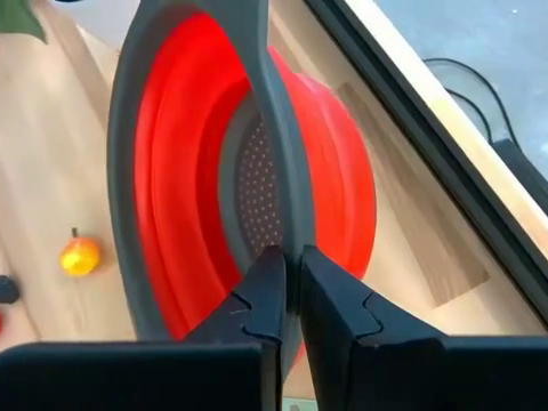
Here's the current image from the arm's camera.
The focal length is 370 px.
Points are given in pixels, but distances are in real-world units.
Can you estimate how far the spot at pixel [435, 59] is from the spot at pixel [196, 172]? approximately 98.3 cm
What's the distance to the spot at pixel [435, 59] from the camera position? approximately 97.6 cm
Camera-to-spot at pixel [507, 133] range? approximately 91.1 cm
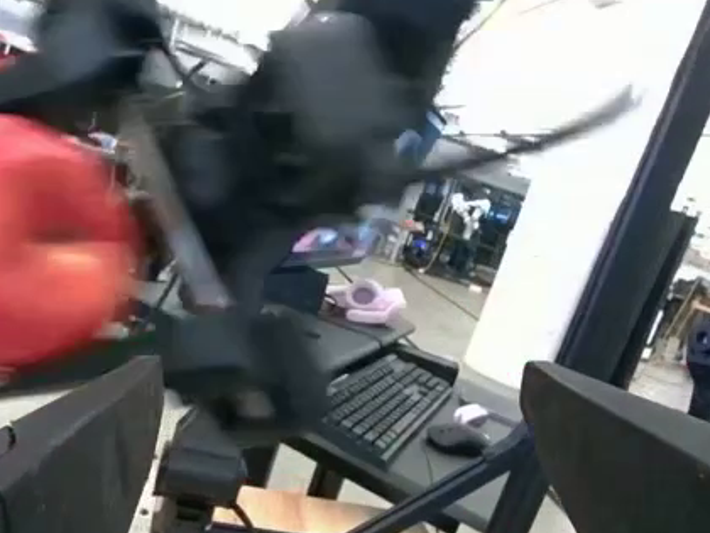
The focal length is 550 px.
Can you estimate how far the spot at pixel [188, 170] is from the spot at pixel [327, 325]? approximately 90.5 cm
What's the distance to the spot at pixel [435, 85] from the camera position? approximately 23.0 cm
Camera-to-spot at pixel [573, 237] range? approximately 411.8 cm
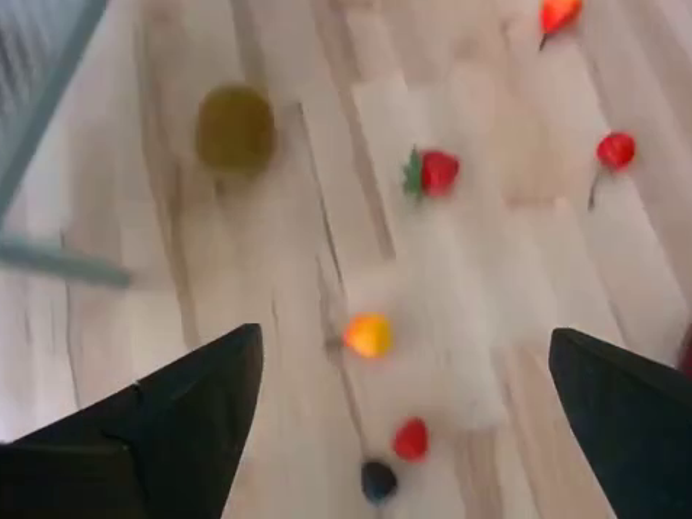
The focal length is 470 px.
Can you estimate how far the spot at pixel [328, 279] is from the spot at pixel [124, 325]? approximately 17.0 cm
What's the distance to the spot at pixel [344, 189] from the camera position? approximately 36.8 cm
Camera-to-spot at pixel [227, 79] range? approximately 41.7 cm
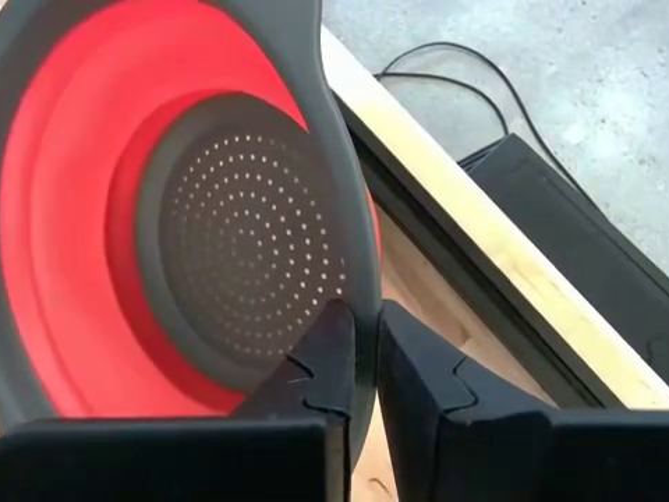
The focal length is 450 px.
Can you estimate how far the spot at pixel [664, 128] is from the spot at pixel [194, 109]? approximately 96.7 cm
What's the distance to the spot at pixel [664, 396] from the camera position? approximately 17.1 cm
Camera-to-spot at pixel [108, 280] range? approximately 16.7 cm
